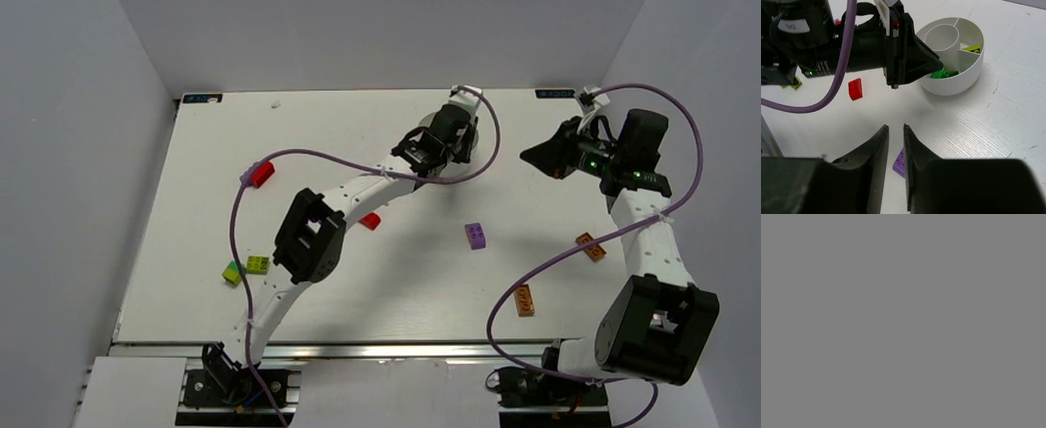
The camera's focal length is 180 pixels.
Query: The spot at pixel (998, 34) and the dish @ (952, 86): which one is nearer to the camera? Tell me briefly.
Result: The dish @ (952, 86) is closest.
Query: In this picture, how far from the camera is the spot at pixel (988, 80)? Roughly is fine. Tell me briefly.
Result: I'd say 38cm.
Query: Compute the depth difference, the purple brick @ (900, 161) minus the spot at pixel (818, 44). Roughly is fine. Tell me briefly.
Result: Around 17cm deeper.
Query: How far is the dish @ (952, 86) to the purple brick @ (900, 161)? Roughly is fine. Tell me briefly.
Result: About 18cm.
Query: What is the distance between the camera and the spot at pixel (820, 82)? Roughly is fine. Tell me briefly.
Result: Looks like 57cm.
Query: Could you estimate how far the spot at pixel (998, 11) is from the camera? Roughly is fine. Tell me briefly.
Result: 43cm, roughly.
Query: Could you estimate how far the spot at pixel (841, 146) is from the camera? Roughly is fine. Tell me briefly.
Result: Roughly 45cm.
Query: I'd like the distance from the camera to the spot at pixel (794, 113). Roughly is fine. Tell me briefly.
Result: I'd say 56cm.
